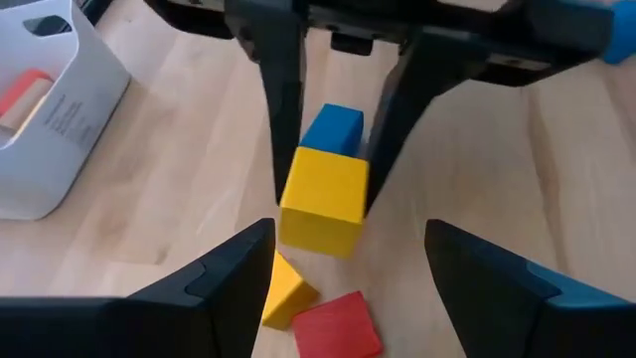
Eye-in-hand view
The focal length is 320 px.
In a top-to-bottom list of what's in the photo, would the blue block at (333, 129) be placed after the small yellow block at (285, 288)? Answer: no
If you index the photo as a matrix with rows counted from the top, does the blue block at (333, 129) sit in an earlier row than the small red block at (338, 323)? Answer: yes
